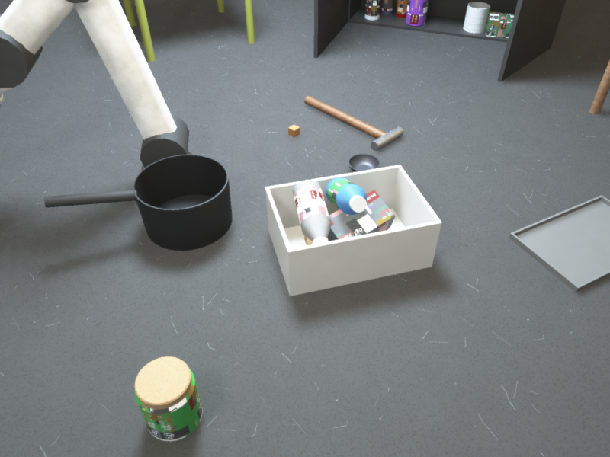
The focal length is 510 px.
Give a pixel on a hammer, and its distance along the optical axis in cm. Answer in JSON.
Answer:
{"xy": [357, 124], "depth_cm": 144.5}

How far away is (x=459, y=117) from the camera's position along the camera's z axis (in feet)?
4.956

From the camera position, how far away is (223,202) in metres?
1.083

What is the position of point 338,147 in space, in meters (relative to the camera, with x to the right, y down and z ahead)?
(0.092, -0.221, 1.394)

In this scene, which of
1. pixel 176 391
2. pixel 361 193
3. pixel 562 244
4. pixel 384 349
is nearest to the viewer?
pixel 176 391

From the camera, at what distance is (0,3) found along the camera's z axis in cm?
231.2

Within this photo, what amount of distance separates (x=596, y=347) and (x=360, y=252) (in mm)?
445

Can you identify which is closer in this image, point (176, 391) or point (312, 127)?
point (176, 391)

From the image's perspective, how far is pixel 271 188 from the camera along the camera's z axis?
1.060 m

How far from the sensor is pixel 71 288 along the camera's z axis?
1016mm

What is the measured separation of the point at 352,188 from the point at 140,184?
468 millimetres

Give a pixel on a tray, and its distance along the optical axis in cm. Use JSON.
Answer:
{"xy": [572, 243], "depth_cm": 109.8}

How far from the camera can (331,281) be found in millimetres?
1000

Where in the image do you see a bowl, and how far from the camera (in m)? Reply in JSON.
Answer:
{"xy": [363, 162], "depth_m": 1.328}

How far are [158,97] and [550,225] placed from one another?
3.016ft

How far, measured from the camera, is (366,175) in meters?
1.105

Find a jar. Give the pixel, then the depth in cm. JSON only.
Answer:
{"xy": [168, 398], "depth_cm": 71.7}

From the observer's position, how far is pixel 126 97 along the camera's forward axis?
1.114 m

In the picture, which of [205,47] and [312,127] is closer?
[312,127]

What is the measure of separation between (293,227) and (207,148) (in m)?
0.409

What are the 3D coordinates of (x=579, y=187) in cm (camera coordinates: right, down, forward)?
(66.9, -10.0, 125.0)
